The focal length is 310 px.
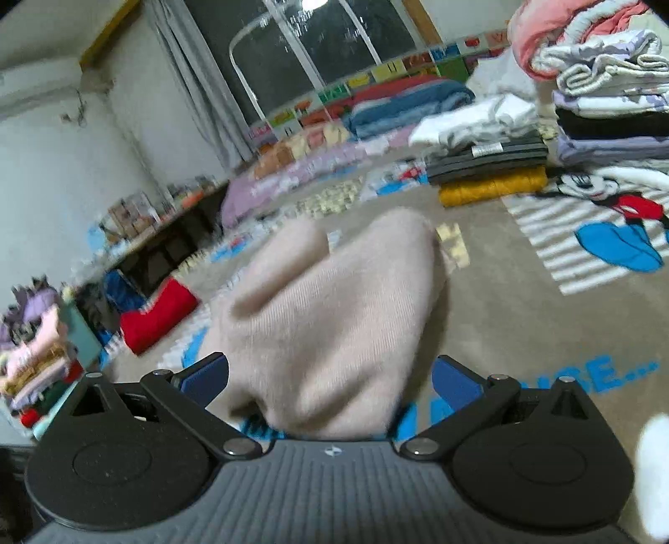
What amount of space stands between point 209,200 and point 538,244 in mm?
2112

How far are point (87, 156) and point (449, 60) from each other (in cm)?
234.1

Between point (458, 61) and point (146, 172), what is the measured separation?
226.0cm

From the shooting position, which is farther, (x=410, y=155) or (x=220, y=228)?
(x=220, y=228)

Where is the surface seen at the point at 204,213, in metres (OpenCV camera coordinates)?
(-0.918, -0.503, 2.101)

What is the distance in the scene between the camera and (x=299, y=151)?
1.384 m

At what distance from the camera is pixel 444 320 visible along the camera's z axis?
0.282 meters

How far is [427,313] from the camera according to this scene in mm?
247

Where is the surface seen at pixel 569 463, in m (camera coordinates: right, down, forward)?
(0.047, 0.035, 0.040)

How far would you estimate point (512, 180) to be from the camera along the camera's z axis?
1.309 feet

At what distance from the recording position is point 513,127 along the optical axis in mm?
358

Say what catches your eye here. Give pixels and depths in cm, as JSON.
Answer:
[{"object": "pink fleece", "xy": [335, 318], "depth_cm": 23.3}]

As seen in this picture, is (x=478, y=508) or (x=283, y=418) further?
(x=283, y=418)

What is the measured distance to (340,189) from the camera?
36.97 inches

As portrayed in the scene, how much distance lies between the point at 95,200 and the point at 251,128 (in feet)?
3.742

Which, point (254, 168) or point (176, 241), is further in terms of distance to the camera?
point (176, 241)

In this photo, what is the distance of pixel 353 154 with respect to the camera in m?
1.229

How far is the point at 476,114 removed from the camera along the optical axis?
1.379 ft
